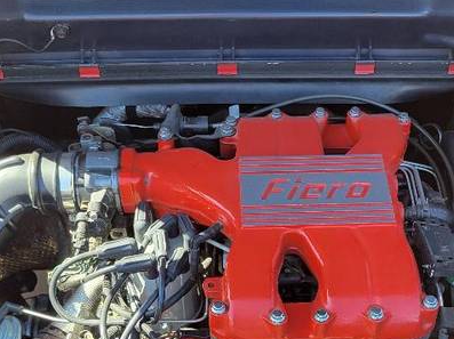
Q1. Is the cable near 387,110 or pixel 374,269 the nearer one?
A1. pixel 374,269

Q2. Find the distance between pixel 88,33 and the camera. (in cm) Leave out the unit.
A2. 122.4

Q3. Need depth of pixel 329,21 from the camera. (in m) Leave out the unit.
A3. 1.218

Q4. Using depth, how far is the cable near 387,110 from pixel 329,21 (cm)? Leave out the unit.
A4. 15.9

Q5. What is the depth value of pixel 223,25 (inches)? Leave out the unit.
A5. 48.0

